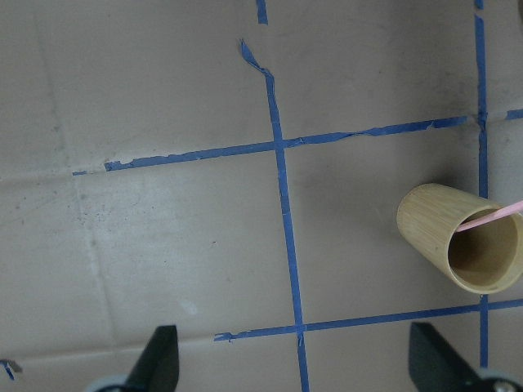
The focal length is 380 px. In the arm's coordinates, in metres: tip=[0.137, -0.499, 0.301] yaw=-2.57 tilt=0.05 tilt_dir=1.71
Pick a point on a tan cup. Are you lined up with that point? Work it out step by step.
Tan cup: pixel (480, 257)
Spot straight below the gripper: (279, 209)
Offset right in the picture ≈ 0.206 m
Offset up in the picture ≈ -0.041 m
Picture right, in the arm's axes = (cos(yaw), sin(yaw)) = (cos(-2.57), sin(-2.57)) = (-0.841, -0.541)
Picture up, in the arm's axes = (-sin(yaw), cos(yaw)) = (0.541, -0.841)
Move = offset right * picture right + offset up * picture up = 0.206 * (-0.841, -0.541) + (-0.041) * (0.541, -0.841) = (-0.195, -0.077) m
Target = tip + move = (0.137, -0.499) + (-0.195, -0.077) = (-0.058, -0.576) m
Length of the move = sqrt((-0.195)^2 + (-0.077)^2) = 0.210 m
Lined up (within 0.02 m)? 0.210 >= 0.02, so no
